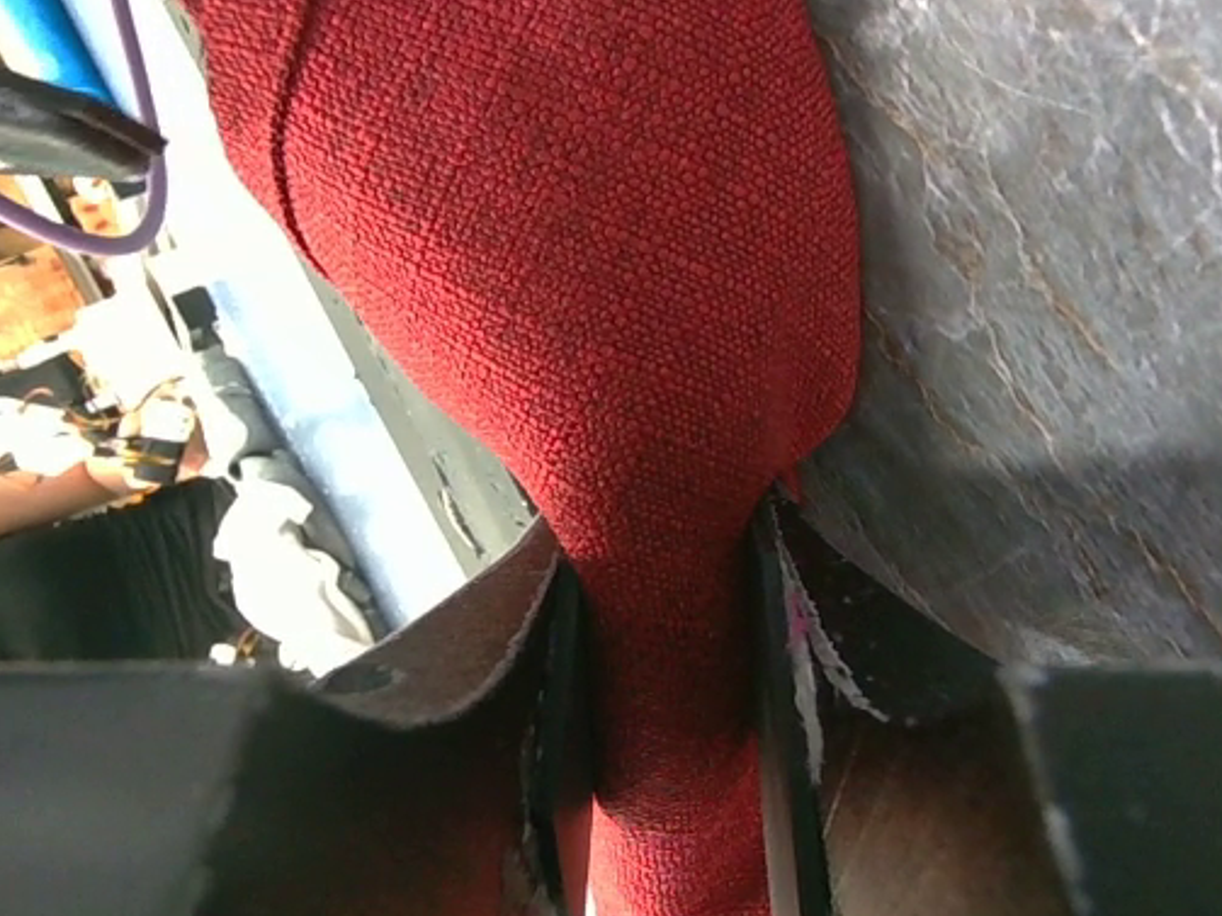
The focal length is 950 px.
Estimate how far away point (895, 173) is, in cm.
10.1
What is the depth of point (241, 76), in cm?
9.0
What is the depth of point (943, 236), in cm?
10.0
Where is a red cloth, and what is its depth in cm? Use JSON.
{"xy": [518, 86], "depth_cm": 8.8}
